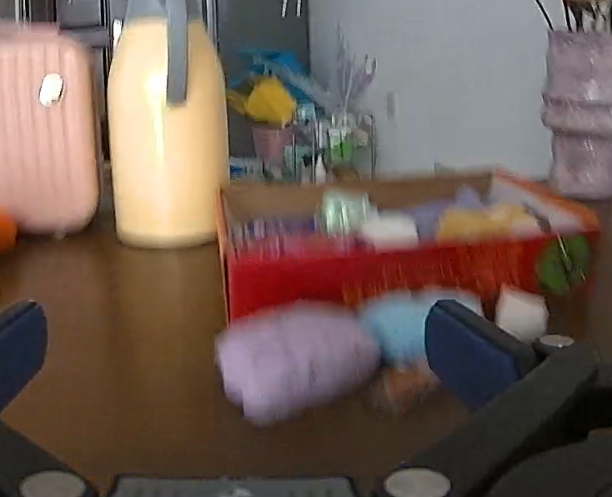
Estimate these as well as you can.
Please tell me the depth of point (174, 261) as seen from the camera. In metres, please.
0.650 m
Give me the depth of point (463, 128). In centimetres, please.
169.6 cm
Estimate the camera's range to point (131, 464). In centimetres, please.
33.2 cm
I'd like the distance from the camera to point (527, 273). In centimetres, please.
50.6 cm
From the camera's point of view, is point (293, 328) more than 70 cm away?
no
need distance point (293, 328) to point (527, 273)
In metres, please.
0.220 m
